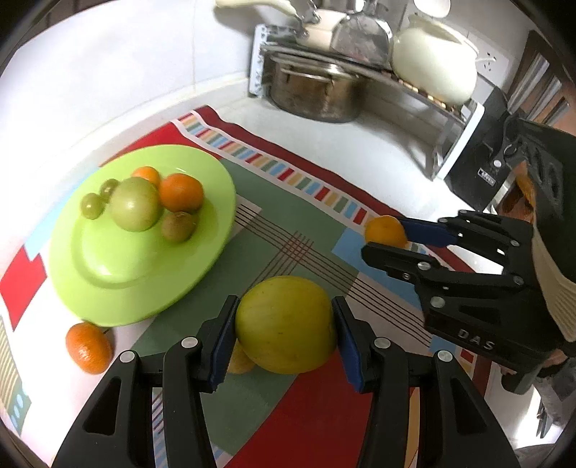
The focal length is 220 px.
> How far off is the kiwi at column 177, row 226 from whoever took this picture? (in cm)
About 16.3 cm
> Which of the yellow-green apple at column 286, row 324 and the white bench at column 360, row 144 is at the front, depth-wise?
The yellow-green apple
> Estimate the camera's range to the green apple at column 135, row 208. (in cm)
About 15.3 cm
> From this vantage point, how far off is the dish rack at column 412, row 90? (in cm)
About 22.8 cm
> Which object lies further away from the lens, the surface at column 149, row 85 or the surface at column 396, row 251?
The surface at column 149, row 85
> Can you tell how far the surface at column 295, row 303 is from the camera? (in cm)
About 9.0 cm
